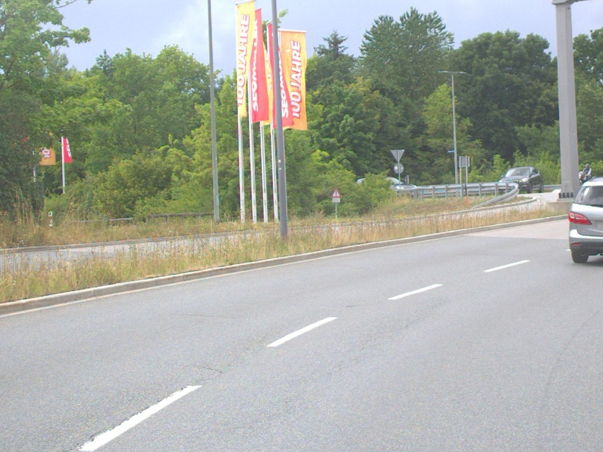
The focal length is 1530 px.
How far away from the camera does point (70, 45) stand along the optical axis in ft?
143

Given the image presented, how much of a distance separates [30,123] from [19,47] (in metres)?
1.93

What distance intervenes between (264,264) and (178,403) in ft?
49.0

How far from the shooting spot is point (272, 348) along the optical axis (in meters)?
14.9

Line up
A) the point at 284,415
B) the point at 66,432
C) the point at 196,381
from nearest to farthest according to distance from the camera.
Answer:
the point at 66,432, the point at 284,415, the point at 196,381

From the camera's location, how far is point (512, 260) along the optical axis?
28.7 metres

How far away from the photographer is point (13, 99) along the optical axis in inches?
1591

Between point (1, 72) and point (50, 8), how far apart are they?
2042 millimetres

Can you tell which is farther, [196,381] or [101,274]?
[101,274]

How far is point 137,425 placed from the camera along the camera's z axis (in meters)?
10.1

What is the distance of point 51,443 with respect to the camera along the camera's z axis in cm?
932

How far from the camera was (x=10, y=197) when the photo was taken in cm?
3816

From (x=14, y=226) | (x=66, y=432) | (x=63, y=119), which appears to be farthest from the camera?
(x=63, y=119)

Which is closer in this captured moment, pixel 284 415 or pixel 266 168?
pixel 284 415

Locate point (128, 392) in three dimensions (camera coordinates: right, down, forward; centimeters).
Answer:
(-131, 125, 1161)

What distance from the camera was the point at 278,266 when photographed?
26749 millimetres

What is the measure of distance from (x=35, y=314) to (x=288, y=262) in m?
9.94

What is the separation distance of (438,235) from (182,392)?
23253mm

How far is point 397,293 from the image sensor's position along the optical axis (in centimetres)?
2159

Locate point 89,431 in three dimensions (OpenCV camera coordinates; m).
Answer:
(-1.36, 1.31, 9.85)

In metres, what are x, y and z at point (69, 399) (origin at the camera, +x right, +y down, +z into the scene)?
(-1.70, 1.27, 11.26)

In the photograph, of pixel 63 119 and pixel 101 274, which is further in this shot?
pixel 63 119

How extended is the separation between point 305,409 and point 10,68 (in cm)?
2940
